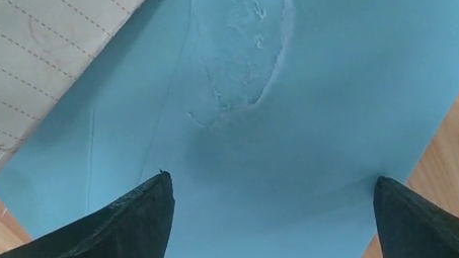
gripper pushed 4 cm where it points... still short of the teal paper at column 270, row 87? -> Nope.
